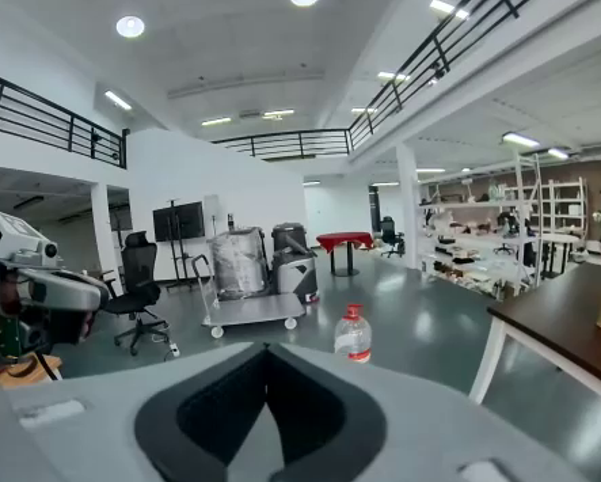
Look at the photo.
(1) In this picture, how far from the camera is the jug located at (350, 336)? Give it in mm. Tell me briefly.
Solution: Looking through the camera, the jug located at (350, 336) is about 1285 mm away.
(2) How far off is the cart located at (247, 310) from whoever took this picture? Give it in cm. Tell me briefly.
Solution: The cart located at (247, 310) has a depth from the camera of 221.4 cm.
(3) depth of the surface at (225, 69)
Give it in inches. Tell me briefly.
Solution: The depth of the surface at (225, 69) is 201.4 in.
